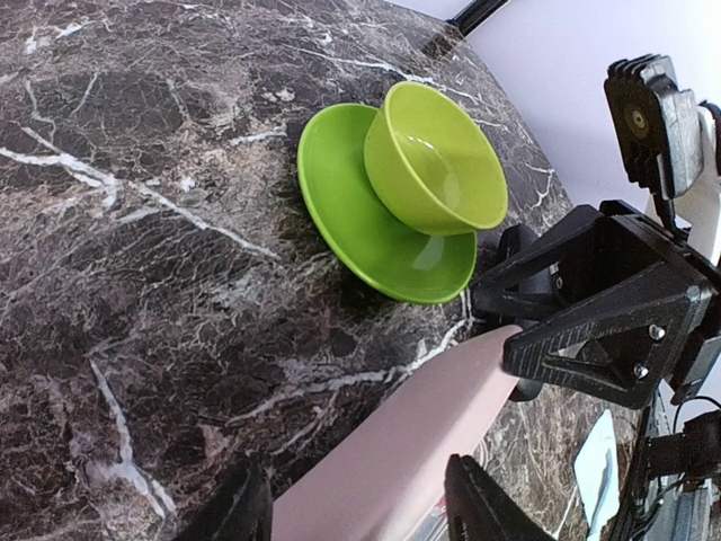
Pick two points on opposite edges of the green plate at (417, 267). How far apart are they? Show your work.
Physical span ~ 14.0 cm
Edge pixels: (308, 123), (449, 299)
Apparent span = sqrt((449 - 308)**2 + (299 - 123)**2) = 226 px
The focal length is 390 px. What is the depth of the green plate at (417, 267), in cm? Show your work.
Distance = focal length * physical span / apparent span = 390 * 14.0 / 226 = 24.2 cm
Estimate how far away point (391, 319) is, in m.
0.231
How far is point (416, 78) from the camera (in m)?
0.372
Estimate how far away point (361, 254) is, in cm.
22.5
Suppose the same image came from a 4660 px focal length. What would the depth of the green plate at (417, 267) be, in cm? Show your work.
Distance = focal length * physical span / apparent span = 4660 * 14.0 / 226 = 288.7 cm
